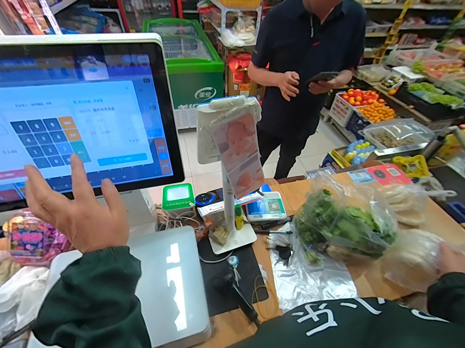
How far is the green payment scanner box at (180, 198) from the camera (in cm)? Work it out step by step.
Edge pixels: (178, 184), (178, 216)
Physical size ≈ 11.5 cm
Size in the image = 216 - 184 = 32 px
Focal length ≈ 200 px
Distance from the camera = focal length × physical size / size in the image = 200 × 11.5 / 32 = 71.9 cm
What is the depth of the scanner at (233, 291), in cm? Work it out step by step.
Edge pixels: (227, 268), (258, 327)
Physical size ≈ 17.7 cm
Size in the image = √((258 - 227)² + (327 - 268)²) = 67 px
Distance from the camera = focal length × physical size / size in the image = 200 × 17.7 / 67 = 52.8 cm
